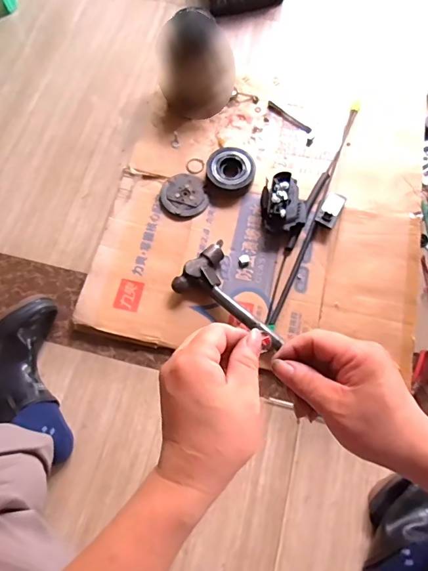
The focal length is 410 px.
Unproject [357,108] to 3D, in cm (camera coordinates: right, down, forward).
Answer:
(32.9, -40.5, 93.3)

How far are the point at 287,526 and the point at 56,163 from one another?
0.87 meters

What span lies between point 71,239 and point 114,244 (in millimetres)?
106

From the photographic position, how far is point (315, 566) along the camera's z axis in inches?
25.51

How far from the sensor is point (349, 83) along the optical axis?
98.2 cm

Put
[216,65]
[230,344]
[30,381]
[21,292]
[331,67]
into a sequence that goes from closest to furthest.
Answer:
1. [230,344]
2. [30,381]
3. [21,292]
4. [216,65]
5. [331,67]

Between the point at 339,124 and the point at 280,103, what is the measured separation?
0.15 m

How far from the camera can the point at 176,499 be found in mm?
256

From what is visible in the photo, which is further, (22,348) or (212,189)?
(212,189)

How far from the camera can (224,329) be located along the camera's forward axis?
1.010ft

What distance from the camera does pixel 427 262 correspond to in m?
0.83

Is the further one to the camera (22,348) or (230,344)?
(22,348)

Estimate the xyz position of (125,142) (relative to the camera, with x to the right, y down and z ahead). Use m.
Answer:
(-0.208, -0.334, 0.953)

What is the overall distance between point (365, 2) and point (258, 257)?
0.81m

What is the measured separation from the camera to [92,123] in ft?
3.20

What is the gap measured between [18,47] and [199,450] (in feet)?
4.23

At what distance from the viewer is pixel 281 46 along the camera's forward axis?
41.85 inches

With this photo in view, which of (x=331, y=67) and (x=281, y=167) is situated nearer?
(x=281, y=167)

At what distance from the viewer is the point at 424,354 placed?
75.6cm

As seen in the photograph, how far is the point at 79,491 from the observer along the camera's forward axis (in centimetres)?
68.2

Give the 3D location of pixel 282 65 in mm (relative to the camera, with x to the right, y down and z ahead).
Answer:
(173, -556, 1028)

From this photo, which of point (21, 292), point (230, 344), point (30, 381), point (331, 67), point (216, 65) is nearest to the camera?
point (230, 344)

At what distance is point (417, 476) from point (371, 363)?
8.0cm
